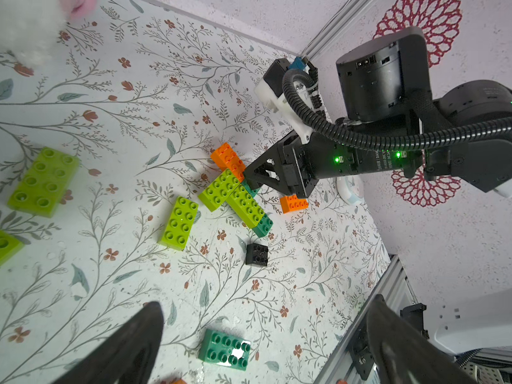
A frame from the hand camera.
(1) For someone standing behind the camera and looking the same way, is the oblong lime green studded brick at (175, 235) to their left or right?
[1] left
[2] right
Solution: 1
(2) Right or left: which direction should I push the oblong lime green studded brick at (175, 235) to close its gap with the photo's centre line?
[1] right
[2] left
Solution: 1
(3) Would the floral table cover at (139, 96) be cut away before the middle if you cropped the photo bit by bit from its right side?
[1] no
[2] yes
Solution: 1
